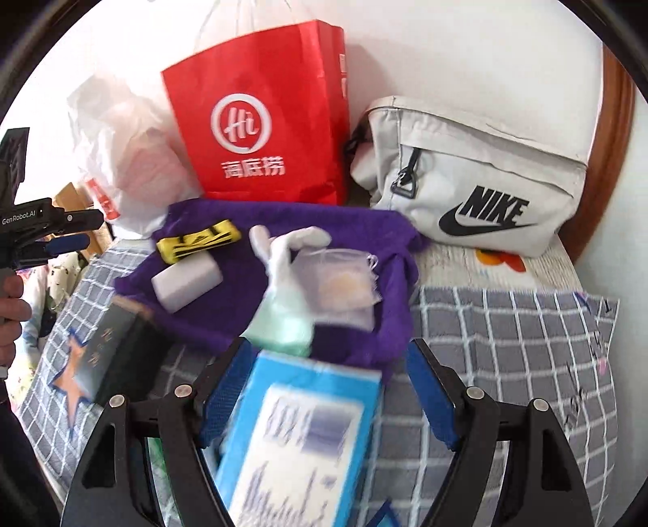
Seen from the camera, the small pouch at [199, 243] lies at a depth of 282 millimetres.
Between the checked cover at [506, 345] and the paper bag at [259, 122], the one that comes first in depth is the checked cover.
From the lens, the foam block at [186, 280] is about 253 millimetres away.
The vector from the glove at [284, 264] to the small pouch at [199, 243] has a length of 134 millimetres.
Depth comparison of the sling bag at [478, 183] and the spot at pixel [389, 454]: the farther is the sling bag at [478, 183].
